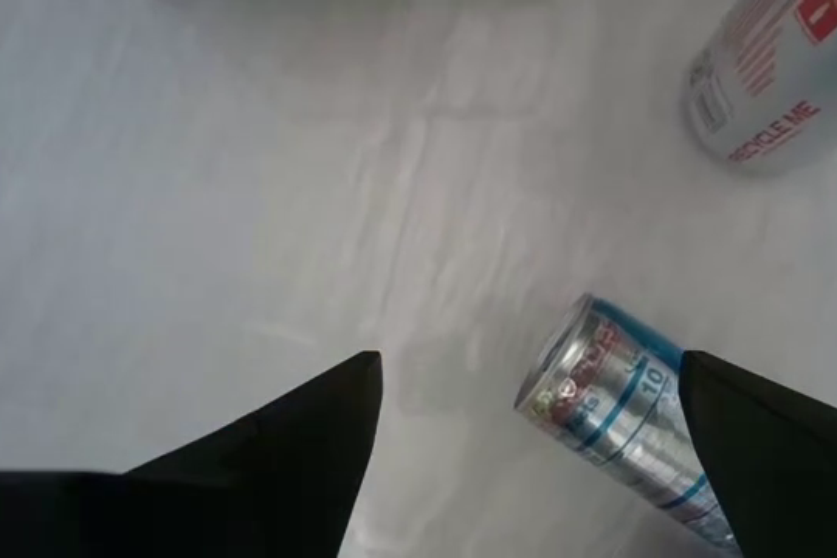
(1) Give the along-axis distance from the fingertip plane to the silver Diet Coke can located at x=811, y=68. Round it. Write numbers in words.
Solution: six centimetres
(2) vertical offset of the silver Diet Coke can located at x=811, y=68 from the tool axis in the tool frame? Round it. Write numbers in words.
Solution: up: six centimetres
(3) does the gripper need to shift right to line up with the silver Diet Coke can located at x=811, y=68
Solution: yep
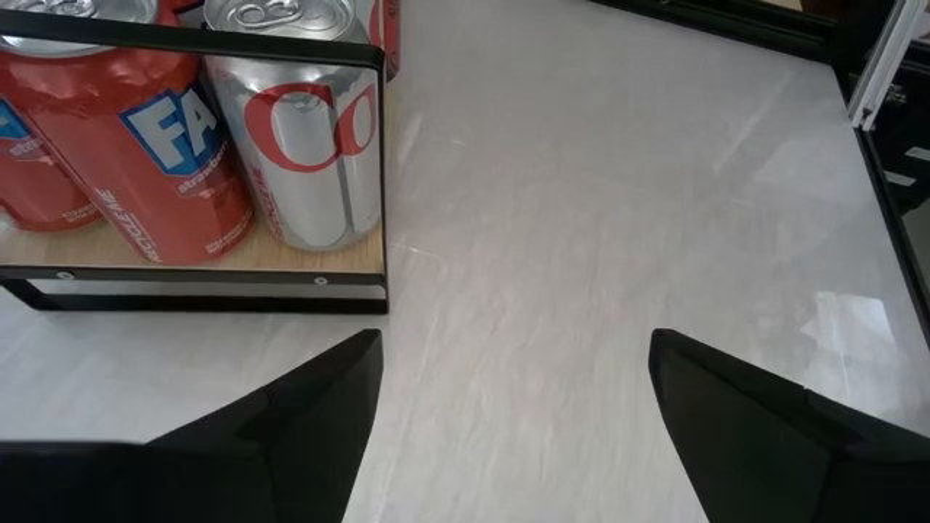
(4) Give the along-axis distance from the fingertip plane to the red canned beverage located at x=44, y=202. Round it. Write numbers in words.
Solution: twelve centimetres
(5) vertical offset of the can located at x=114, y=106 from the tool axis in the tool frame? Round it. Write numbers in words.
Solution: up: five centimetres
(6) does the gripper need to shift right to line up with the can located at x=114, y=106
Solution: nope
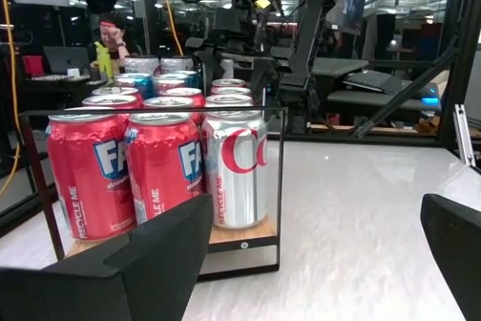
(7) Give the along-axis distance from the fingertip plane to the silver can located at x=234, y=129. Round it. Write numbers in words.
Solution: eighteen centimetres
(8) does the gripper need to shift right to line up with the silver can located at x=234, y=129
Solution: nope
